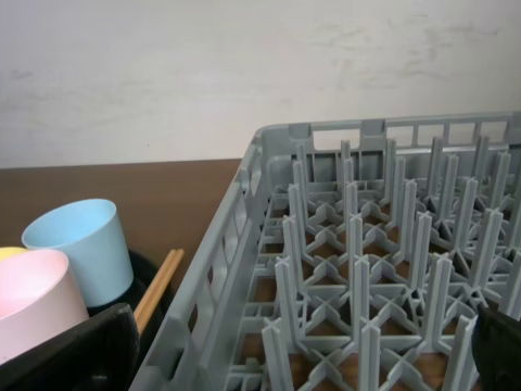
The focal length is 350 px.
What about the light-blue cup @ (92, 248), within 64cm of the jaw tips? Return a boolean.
True

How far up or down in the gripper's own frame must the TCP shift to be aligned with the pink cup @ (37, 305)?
9.6cm down

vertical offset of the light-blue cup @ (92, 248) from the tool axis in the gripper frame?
9.9cm down

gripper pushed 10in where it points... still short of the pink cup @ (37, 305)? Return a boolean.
False

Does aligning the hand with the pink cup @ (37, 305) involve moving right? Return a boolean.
False

